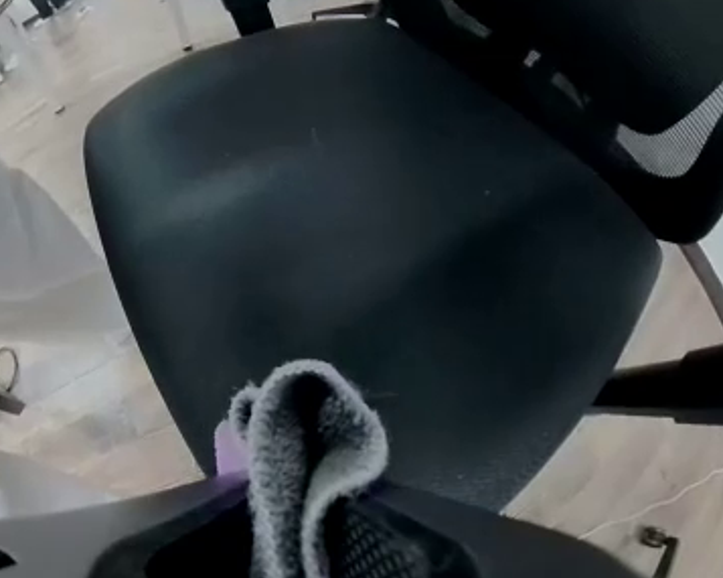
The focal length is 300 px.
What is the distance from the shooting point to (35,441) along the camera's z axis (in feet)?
1.330

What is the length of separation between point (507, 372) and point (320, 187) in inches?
6.79

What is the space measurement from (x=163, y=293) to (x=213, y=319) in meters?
0.046

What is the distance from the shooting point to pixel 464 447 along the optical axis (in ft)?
0.490

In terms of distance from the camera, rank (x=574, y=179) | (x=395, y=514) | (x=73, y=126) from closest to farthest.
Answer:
(x=395, y=514) → (x=574, y=179) → (x=73, y=126)

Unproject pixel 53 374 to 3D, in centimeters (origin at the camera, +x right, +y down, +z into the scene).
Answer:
(-71.7, 18.7, 48.1)

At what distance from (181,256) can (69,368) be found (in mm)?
658

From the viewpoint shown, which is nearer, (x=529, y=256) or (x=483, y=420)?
(x=483, y=420)

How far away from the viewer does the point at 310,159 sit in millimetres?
229

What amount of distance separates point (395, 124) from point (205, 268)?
0.202m

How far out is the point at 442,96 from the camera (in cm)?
30.1

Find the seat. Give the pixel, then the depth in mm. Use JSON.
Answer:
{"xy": [363, 215], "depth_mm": 211}

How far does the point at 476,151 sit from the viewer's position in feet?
0.858

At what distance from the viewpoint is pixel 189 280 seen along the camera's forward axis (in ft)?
0.588

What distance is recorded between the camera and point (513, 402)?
163mm

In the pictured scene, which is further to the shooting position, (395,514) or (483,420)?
(483,420)

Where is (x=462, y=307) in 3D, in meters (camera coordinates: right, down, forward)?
(0.062, 0.010, 0.187)

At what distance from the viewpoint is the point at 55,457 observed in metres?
0.405

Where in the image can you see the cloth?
(298, 489)
